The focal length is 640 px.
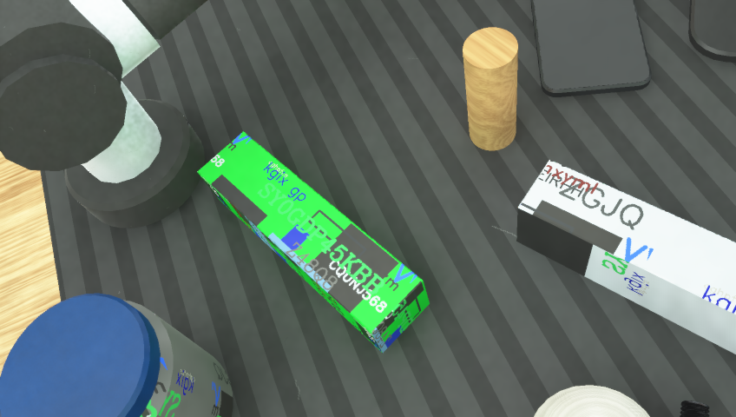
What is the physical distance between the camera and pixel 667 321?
1.250 ft

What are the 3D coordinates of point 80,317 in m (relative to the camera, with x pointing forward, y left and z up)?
(0.328, 0.146, -0.055)

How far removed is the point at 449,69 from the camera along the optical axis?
503mm

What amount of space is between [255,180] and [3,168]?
171.1cm

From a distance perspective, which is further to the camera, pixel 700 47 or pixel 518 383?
pixel 700 47

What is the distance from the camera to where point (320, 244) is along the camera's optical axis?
40.3 cm

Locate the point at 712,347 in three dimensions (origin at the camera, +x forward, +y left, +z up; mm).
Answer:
(370, -198, -79)

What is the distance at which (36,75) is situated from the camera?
346mm

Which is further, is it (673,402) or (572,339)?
(572,339)

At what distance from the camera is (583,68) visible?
0.471m

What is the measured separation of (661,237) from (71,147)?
1.141 feet

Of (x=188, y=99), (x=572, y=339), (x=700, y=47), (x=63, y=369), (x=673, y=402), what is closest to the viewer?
(x=63, y=369)

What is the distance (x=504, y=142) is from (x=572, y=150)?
47 mm

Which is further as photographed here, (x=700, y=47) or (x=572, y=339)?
(x=700, y=47)

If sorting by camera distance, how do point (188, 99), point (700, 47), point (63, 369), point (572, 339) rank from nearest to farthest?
1. point (63, 369)
2. point (572, 339)
3. point (700, 47)
4. point (188, 99)

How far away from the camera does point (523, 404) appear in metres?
0.373

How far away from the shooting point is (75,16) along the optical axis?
1.176 feet

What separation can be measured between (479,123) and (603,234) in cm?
11.8

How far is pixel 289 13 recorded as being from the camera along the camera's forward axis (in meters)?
0.567

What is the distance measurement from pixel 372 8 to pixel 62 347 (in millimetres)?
368

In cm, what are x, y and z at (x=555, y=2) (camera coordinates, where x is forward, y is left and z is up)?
(50.6, -14.7, 16.2)

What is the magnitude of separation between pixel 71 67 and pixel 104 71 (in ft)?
0.062

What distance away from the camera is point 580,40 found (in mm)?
483
